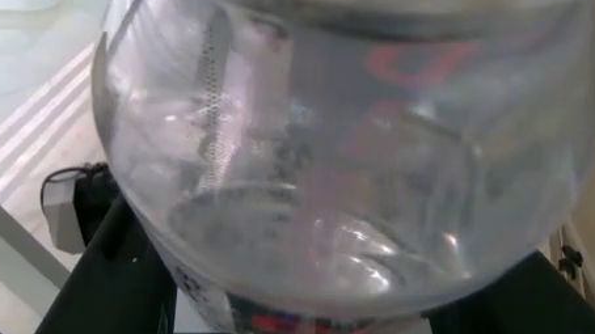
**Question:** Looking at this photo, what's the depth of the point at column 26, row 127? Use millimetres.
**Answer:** 1234 millimetres

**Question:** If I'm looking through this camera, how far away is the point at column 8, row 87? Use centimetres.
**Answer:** 119.1 centimetres

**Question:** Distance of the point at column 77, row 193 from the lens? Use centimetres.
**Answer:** 55.4 centimetres

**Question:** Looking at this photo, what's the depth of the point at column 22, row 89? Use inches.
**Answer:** 48.6 inches

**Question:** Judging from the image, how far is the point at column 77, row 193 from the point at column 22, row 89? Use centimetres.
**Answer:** 92.2 centimetres

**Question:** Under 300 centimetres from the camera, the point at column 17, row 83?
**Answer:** yes

